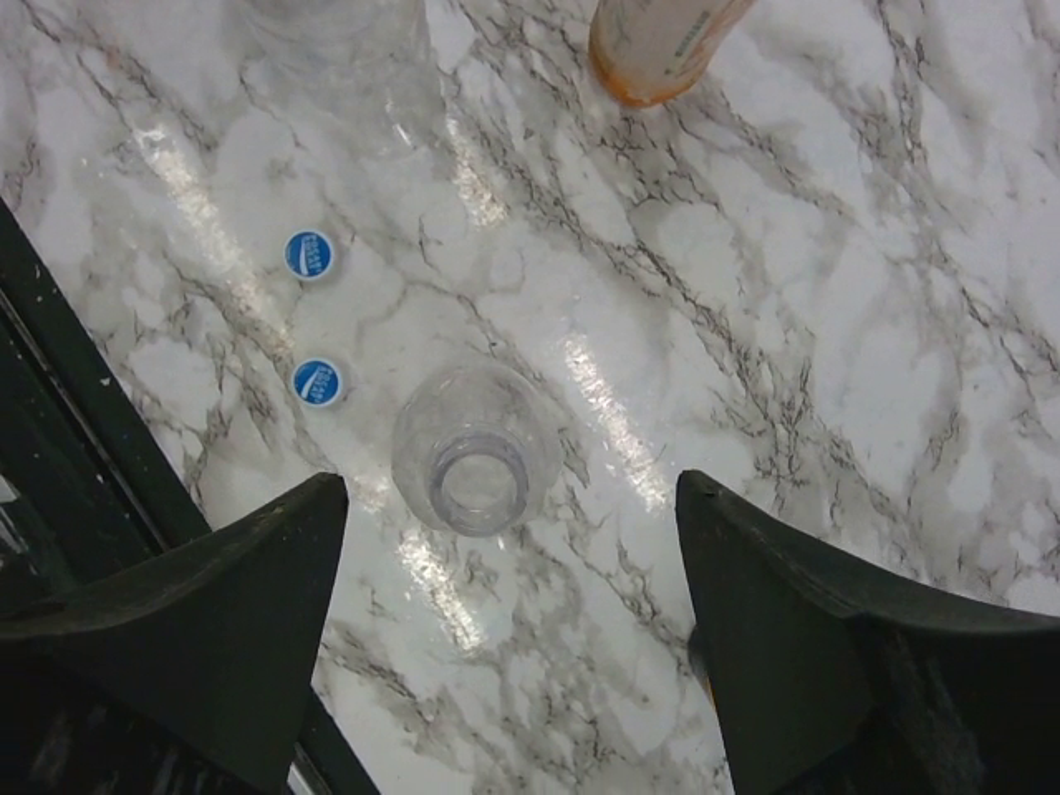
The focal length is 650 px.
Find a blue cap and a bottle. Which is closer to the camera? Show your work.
Blue cap: at (310, 252), depth ≈ 35.5 cm
Bottle: at (653, 48), depth ≈ 29.5 cm
Comparison: 29.5 < 35.5
Answer: bottle
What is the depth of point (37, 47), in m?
0.349
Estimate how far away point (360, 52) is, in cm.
36.0
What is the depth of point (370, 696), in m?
0.398
